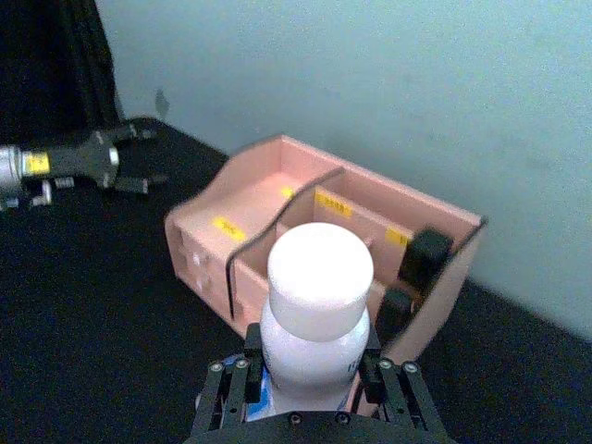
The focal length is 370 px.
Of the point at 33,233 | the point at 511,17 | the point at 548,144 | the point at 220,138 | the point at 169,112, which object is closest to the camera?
the point at 511,17

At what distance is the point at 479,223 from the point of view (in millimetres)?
336

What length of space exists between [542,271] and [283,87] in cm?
43.6

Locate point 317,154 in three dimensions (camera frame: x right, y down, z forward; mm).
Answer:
(30, -85, 453)

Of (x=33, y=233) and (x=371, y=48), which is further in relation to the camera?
(x=33, y=233)

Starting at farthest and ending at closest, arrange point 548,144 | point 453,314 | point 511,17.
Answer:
point 453,314, point 548,144, point 511,17

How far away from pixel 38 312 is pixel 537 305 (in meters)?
0.58

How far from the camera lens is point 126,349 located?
36.9 cm

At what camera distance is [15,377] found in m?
0.34

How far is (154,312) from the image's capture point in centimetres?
40.9

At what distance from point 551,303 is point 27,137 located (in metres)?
1.12

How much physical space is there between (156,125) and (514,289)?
2.610 ft

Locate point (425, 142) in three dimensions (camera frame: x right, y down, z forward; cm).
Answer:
(16.3, -9.9, 45.0)

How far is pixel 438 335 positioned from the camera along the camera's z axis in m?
0.40

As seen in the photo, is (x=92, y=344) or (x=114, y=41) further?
(x=114, y=41)

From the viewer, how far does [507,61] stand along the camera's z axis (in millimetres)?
355

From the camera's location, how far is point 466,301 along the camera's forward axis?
44.1cm

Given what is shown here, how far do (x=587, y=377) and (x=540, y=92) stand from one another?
28.5cm

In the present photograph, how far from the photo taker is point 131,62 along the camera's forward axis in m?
0.88

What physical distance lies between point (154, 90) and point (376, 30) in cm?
61.5

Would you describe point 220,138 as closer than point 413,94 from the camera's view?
No

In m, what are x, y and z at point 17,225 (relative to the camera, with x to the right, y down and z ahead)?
(-0.402, 0.004, 0.525)

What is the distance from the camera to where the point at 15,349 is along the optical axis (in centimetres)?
36.3
